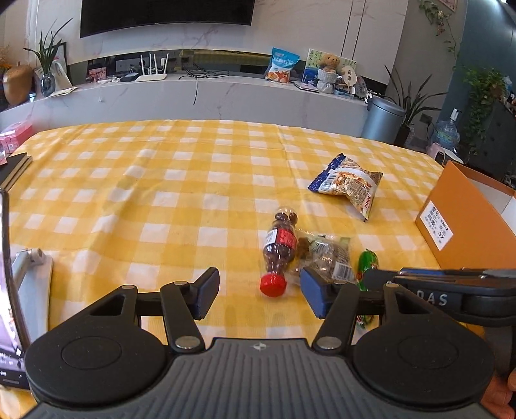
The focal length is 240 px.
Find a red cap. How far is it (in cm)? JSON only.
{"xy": [273, 284], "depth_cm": 18.8}
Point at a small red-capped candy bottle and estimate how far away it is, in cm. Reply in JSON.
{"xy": [280, 240], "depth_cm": 21.2}
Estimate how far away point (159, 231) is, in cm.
23.9
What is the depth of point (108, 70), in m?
1.272
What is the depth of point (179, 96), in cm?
128.8
